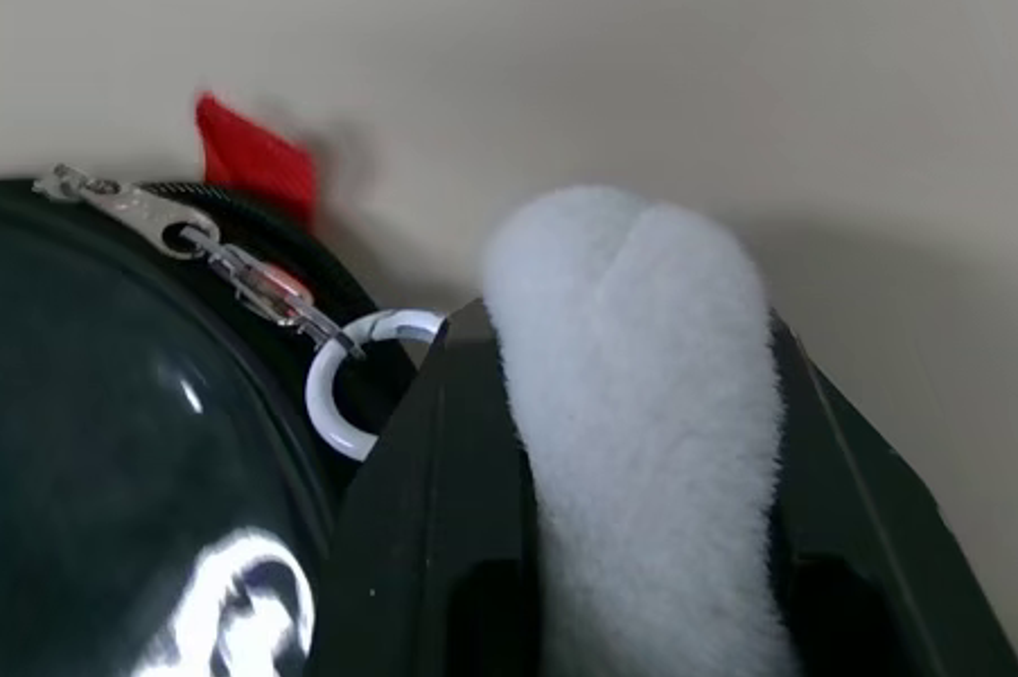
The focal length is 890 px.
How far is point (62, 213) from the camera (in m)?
0.138
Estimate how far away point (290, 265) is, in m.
0.138
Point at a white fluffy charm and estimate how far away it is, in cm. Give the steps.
Pixel: (633, 346)
Edge pixels: (538, 498), (779, 463)
Apparent span = √((779 - 538)² + (498 - 463)²) = 244 px
Real span ≈ 1.7 cm
Depth = focal length × real span / apparent span = 890 × 1.7 / 244 = 6.2 cm
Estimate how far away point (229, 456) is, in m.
0.119
